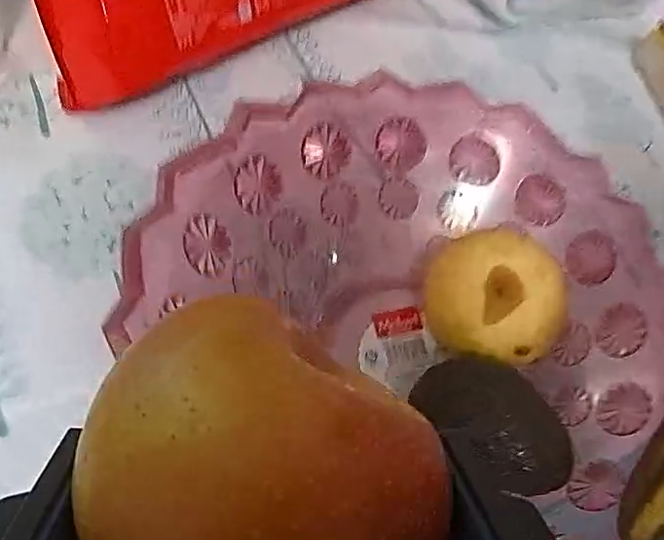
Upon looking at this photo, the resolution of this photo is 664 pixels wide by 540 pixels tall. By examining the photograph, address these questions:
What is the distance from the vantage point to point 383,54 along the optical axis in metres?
0.426

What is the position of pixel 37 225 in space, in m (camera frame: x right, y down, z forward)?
(-0.170, -0.027, 0.317)

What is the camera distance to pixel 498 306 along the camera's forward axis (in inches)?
10.73

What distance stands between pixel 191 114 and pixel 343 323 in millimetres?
171

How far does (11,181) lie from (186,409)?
1.032ft

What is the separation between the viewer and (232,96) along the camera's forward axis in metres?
0.385

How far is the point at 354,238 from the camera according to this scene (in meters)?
0.328

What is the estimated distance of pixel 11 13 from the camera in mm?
407

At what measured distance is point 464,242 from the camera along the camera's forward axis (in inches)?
11.06

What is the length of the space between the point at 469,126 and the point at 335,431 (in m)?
0.274

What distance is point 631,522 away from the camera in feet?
0.511

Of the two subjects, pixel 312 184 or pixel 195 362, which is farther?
pixel 312 184

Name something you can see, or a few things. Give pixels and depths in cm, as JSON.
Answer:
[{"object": "bowl", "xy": [328, 183], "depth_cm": 32.0}]

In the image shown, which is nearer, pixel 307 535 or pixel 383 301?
pixel 307 535

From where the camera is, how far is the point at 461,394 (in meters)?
0.247

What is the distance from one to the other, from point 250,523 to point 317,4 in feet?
1.293

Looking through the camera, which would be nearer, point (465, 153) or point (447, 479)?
point (447, 479)

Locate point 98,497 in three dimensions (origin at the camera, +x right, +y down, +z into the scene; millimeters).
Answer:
(-33, 33, 78)
